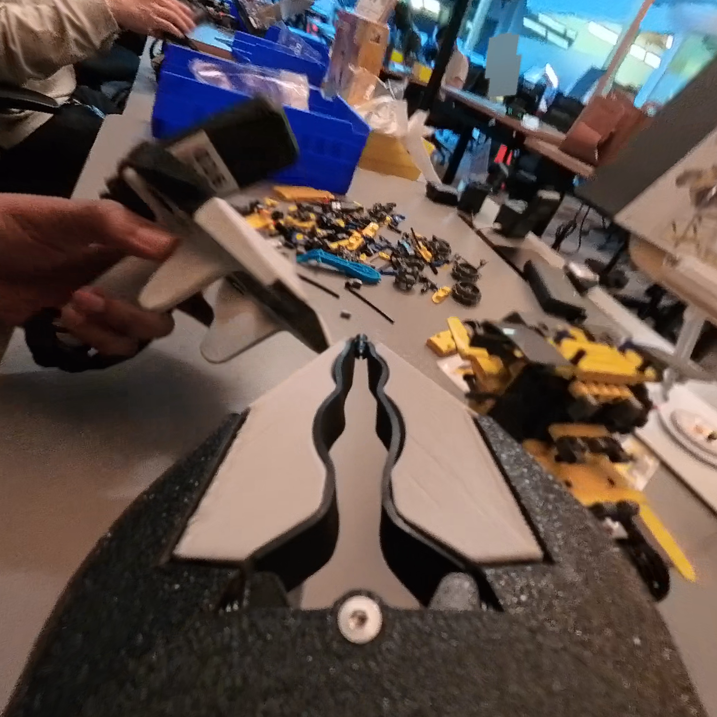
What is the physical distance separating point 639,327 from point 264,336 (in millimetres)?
608

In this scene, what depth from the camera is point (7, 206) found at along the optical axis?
19.6 centimetres

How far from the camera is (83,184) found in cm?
42.7

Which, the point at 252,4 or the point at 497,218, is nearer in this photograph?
the point at 497,218

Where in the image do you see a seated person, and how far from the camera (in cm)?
(14, 16), 73.7 cm

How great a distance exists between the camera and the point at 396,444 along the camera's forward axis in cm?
9.4

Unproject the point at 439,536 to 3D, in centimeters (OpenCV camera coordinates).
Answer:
(1.5, 3.2, 6.5)

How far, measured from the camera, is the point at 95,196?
0.42m

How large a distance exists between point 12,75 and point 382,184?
0.76 metres

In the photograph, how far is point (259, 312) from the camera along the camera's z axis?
0.692 ft

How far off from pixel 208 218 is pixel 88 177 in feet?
1.26

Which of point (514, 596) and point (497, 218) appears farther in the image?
point (497, 218)

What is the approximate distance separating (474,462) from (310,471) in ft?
0.12

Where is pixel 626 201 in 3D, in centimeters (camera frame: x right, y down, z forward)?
(27.8, -16.0, 39.5)

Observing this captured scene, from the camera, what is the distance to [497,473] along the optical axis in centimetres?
7.7

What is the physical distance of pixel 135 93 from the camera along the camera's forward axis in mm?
773

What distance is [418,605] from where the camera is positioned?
0.642ft
